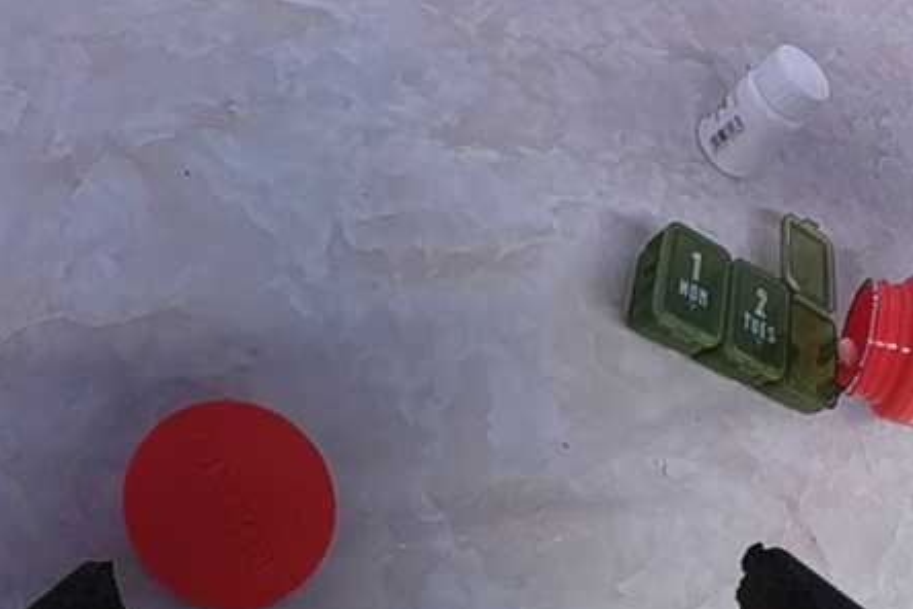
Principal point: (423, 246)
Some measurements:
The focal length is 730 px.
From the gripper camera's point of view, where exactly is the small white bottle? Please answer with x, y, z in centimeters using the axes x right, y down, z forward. (14.2, -5.7, 26.9)
